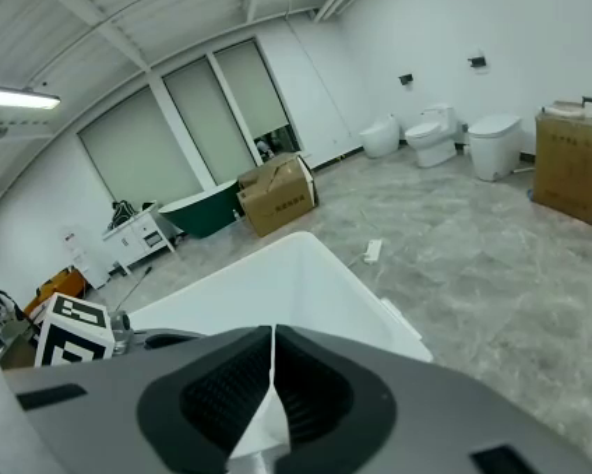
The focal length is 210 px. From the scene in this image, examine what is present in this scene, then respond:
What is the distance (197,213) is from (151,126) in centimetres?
168.6

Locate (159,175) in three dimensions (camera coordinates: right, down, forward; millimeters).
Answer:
(-2225, -1000, 2951)

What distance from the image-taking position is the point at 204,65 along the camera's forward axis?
251.0 cm

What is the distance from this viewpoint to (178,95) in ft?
8.459

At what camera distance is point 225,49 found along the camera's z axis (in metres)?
2.518

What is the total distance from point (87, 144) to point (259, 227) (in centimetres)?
335.4

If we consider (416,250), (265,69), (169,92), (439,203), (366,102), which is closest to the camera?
(416,250)

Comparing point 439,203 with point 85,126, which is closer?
point 439,203

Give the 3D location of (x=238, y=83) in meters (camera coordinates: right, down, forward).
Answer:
(-0.886, -2.478, 2.820)

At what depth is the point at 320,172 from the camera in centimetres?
351.5

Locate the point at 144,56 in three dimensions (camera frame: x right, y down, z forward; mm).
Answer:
(-2064, -2525, 1903)

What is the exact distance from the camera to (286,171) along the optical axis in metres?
2.156

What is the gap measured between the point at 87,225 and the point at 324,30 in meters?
5.446

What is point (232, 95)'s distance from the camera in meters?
2.799

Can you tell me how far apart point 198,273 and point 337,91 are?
357.0cm

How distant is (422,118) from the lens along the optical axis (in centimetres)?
223.3

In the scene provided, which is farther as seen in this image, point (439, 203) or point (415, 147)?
point (415, 147)

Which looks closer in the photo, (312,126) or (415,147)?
(415,147)

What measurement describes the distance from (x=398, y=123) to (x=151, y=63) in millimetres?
3836

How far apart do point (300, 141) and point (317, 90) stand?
0.943 metres

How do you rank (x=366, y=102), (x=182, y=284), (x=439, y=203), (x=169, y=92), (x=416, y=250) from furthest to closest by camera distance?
(x=366, y=102) > (x=169, y=92) > (x=182, y=284) > (x=439, y=203) > (x=416, y=250)

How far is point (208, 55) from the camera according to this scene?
2399 mm

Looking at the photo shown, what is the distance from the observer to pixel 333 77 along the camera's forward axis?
3063 millimetres
